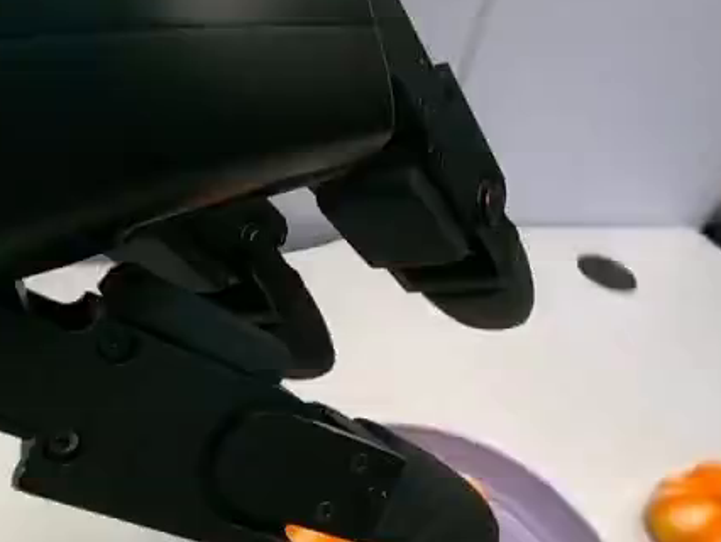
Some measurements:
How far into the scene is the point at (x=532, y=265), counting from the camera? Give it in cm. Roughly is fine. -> 55 cm
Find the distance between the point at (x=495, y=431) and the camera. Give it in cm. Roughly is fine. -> 39 cm
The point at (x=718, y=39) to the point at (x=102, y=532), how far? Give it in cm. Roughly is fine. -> 54 cm
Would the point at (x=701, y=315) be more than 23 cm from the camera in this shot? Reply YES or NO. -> YES
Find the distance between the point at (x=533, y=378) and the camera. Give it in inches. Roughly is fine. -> 17 in
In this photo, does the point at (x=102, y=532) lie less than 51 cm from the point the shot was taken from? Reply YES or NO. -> YES
